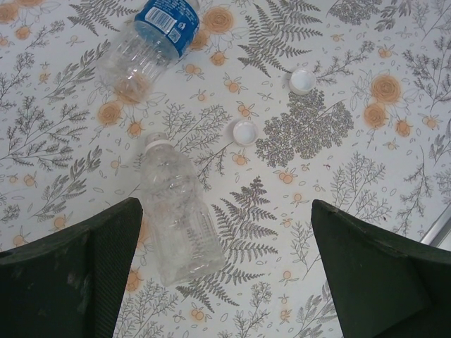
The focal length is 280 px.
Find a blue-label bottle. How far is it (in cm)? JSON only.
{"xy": [151, 42], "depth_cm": 33.4}
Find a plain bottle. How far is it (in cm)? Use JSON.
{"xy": [180, 218], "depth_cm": 31.8}
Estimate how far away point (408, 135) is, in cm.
34.5
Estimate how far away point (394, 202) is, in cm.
32.9
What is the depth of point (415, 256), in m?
0.071
